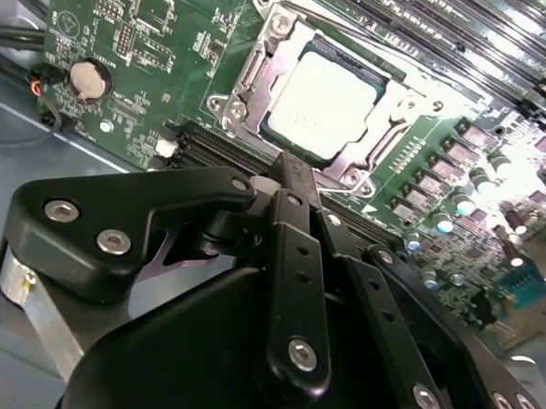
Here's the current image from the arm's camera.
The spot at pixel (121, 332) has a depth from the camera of 6.0 cm.
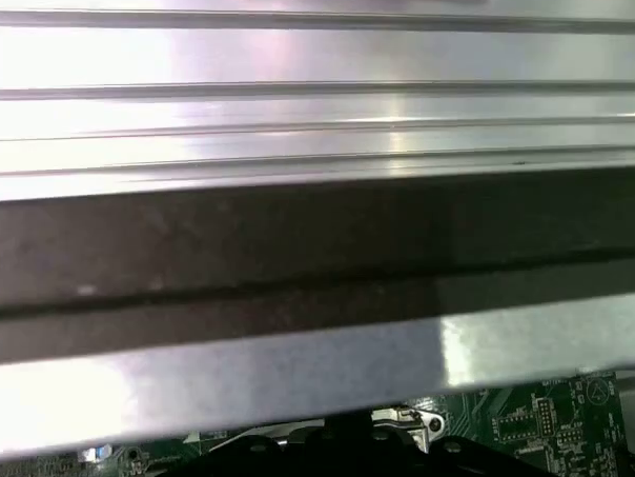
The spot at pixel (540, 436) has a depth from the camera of 19.0 cm.
